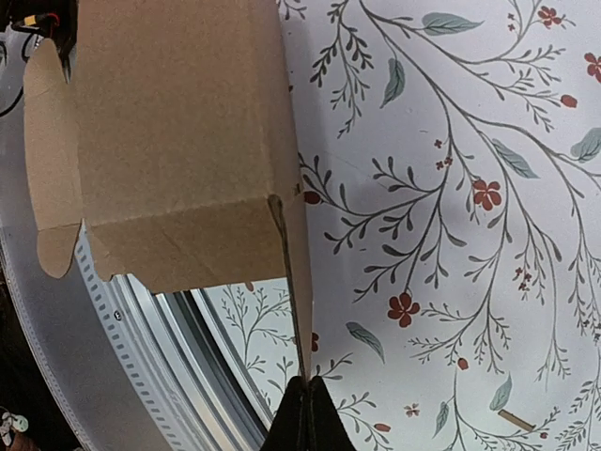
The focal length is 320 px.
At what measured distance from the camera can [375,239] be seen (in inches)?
6.39

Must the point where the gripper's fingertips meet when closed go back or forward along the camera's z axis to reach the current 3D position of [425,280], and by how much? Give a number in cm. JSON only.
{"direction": "forward", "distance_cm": 6.1}

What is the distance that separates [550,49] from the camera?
109 mm

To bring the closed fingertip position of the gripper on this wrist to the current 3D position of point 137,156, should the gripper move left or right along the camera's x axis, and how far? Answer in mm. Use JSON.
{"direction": "left", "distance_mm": 44}

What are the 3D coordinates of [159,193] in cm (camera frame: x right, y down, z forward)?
(-3.6, -0.8, 7.6)

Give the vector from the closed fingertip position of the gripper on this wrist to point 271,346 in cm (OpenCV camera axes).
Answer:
(-2.1, 2.7, 10.6)

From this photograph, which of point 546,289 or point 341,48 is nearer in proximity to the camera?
point 546,289

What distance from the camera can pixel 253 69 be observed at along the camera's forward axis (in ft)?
0.236

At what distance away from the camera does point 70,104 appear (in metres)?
0.169

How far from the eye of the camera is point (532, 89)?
0.387 feet

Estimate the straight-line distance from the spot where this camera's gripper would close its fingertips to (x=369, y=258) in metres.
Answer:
0.087

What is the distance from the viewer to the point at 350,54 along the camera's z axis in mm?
153

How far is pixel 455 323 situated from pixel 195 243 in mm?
136

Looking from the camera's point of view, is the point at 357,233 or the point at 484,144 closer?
the point at 484,144

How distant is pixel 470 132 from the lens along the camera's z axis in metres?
0.135

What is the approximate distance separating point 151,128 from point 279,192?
0.038m

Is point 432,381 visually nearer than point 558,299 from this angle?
No

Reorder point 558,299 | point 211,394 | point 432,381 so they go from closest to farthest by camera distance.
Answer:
point 558,299
point 432,381
point 211,394

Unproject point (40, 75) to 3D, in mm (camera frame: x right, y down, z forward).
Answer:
(-196, -111, 167)

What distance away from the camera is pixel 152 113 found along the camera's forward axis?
7.4 cm

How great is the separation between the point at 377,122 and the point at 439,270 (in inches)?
3.17

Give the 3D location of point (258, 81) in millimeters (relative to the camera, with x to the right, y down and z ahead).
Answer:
(-11, -35, 73)

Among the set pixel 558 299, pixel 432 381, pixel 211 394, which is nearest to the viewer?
pixel 558 299

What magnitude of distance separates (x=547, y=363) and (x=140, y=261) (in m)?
0.201

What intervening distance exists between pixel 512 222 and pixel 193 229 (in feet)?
0.459

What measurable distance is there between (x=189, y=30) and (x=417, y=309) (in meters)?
0.158

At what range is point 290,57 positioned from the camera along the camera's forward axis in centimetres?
16.6
